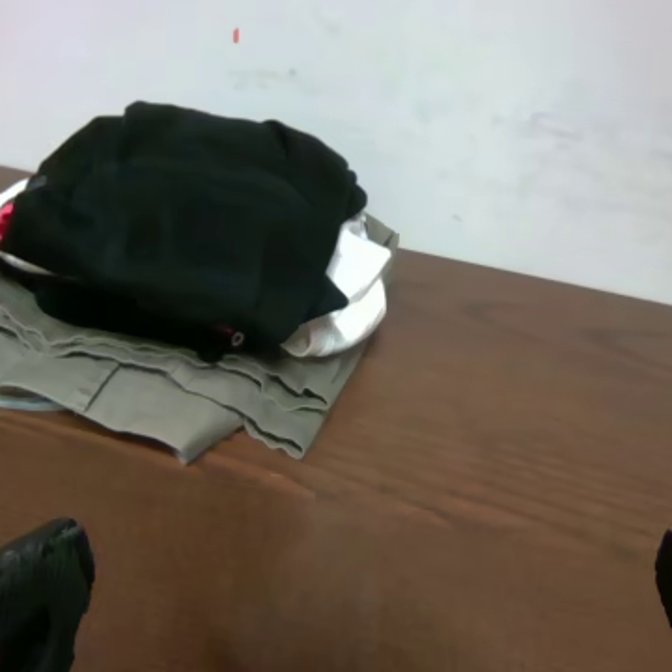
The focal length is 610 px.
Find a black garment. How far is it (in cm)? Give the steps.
Pixel: (185, 208)
Edge pixels: (38, 174), (331, 251)
Span in the image = √((331 − 38)² + (251 − 174)²) = 303 px
Real span ≈ 18.3 cm
Distance = focal length × real span ÷ span in the image = 610 × 18.3 ÷ 303 = 36.8 cm
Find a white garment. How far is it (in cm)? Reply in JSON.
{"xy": [335, 333], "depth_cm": 37.6}
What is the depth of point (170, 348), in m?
0.35
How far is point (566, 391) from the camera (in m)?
0.45
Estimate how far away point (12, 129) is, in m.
0.59
